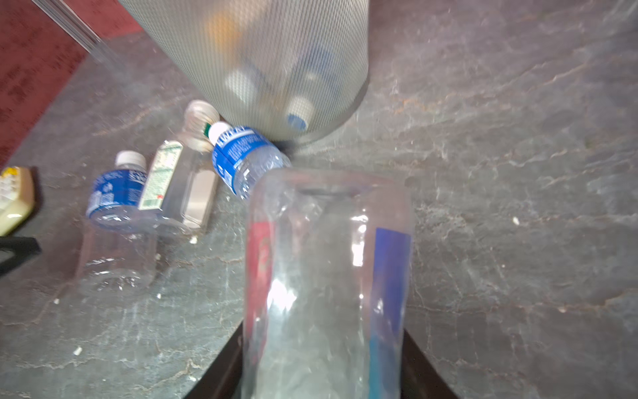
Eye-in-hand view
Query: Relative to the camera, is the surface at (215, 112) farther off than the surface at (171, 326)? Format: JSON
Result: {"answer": true}
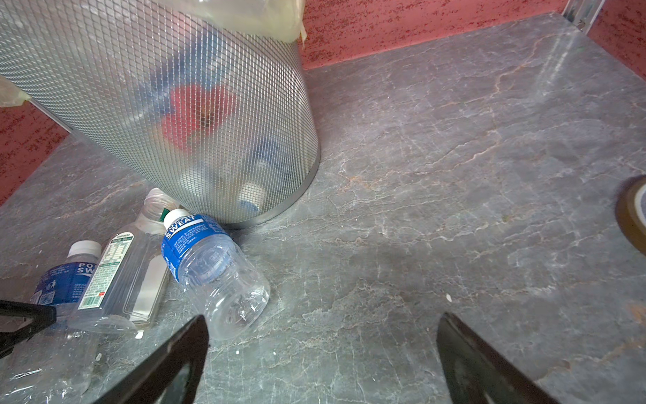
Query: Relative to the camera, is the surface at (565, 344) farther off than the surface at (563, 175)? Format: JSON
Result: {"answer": false}
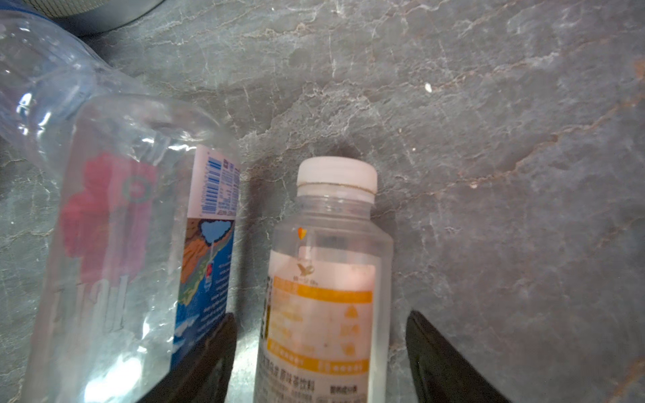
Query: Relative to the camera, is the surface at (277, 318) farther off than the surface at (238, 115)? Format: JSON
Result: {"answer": false}
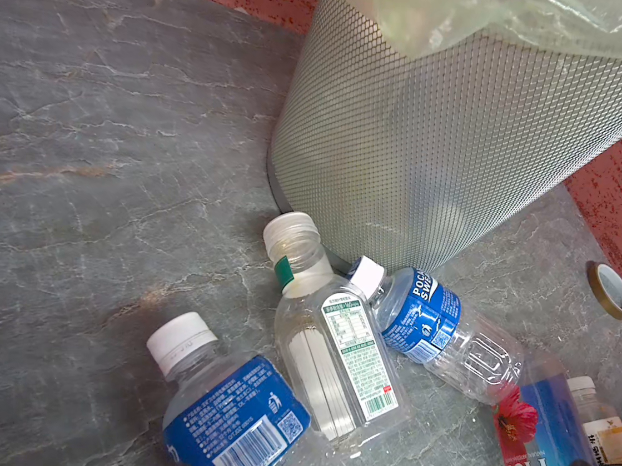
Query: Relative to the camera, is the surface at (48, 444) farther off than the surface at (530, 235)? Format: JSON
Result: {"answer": false}
